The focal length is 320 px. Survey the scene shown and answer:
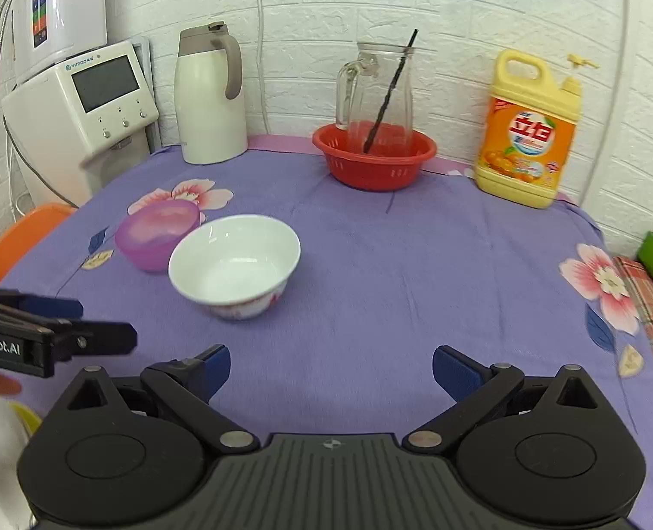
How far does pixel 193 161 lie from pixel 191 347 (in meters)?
0.40

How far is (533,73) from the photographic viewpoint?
36.0 centimetres

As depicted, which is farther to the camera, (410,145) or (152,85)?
(152,85)

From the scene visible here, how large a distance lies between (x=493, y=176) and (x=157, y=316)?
0.48 m

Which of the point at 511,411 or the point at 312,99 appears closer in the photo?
the point at 511,411

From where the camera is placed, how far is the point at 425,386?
0.22 metres

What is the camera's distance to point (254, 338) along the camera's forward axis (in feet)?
0.83

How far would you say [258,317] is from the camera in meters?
0.27

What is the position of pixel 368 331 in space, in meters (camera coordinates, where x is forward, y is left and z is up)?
(0.259, -0.034, -0.054)

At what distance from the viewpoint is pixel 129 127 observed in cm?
53.7

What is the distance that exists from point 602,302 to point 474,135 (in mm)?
359

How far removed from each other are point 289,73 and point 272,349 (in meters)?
0.50

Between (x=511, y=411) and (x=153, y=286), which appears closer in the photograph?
(x=511, y=411)

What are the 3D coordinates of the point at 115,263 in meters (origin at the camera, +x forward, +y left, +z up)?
(0.321, 0.250, 0.002)

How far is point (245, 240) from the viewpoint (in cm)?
29.8

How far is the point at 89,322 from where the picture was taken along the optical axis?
12.7 cm

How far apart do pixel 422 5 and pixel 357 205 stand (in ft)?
1.19

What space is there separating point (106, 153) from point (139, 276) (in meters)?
0.45

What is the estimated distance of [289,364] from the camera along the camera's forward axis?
0.23 m

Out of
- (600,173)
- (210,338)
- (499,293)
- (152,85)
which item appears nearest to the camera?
(210,338)

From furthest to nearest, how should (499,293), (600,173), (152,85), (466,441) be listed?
(152,85), (600,173), (499,293), (466,441)

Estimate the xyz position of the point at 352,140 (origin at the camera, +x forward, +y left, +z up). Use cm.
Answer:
(43.9, -3.6, 18.0)

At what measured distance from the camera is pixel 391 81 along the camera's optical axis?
367 millimetres
